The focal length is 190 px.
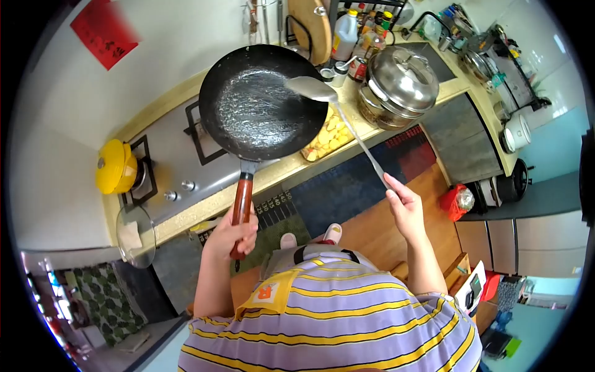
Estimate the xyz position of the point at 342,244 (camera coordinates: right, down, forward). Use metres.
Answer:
(0.296, 0.509, 1.373)

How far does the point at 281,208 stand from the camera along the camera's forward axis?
1.449m

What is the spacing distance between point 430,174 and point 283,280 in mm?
2024

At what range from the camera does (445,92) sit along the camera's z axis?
31.69 inches

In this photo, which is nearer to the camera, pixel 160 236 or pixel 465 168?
pixel 160 236

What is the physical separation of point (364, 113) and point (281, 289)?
0.646 meters

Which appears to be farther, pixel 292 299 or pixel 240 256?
pixel 240 256

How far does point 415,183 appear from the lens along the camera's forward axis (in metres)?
1.812

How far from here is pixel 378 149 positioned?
1.684 metres

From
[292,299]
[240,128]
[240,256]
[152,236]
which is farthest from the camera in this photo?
[152,236]

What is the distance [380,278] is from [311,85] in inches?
14.94

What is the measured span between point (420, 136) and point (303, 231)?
1.499m

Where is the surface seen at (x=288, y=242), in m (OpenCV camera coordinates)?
(-0.106, 0.485, 1.362)

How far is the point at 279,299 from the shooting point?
24.6 centimetres

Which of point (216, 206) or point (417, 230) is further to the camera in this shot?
point (216, 206)

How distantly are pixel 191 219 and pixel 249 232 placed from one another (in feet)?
1.387

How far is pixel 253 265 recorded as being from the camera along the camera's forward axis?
1.347 m

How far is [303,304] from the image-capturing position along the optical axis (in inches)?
9.26

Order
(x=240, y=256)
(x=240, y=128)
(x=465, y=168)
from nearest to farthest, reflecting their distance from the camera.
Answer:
(x=240, y=256) < (x=240, y=128) < (x=465, y=168)

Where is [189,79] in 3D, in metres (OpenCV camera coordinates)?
(-0.479, -0.411, 0.624)

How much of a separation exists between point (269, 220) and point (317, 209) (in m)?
0.380

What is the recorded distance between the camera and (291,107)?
0.458m

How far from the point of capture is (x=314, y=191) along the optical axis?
152.3 centimetres
